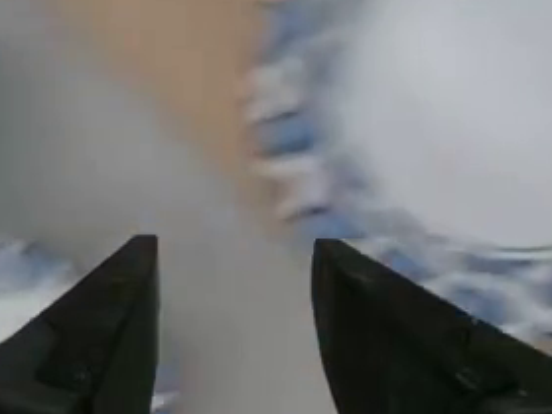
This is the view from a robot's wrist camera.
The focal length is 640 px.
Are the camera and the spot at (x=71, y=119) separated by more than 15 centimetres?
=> yes
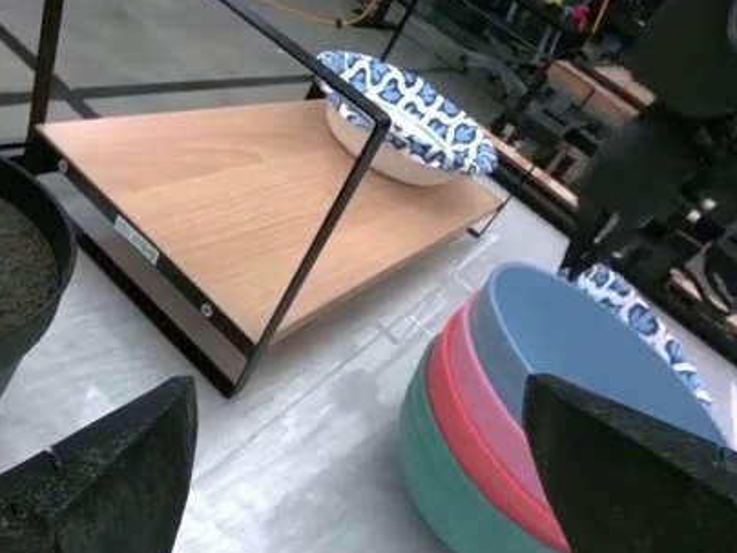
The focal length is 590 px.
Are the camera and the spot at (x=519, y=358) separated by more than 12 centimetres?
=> yes
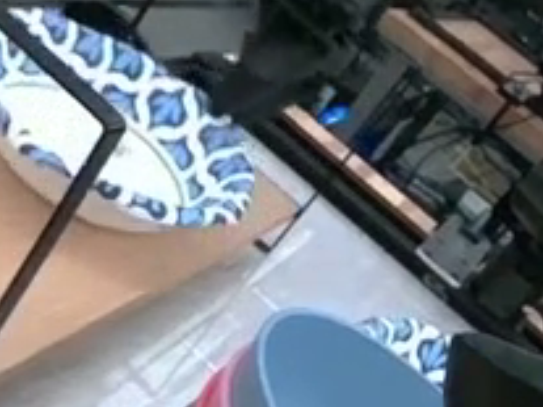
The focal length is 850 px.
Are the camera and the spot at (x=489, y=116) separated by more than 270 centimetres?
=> no
